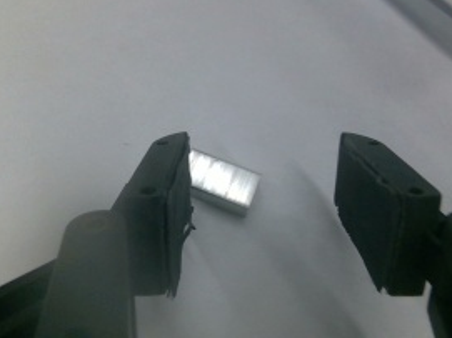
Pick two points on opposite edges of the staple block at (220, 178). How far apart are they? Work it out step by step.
Physical size ≈ 1.4 cm
Opposite edges: (210, 204), (227, 162)
Apparent size = sqrt((227 - 210)^2 + (204 - 162)^2) = 45 px
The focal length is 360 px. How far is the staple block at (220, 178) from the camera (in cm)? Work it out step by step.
Depth = focal length * physical size / apparent size = 360 * 1.4 / 45 = 11.2 cm
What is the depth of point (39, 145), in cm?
12.4
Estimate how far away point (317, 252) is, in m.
0.11
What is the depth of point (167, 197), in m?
0.07
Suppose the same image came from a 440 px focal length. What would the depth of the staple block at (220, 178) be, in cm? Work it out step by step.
Depth = focal length * physical size / apparent size = 440 * 1.4 / 45 = 13.7 cm
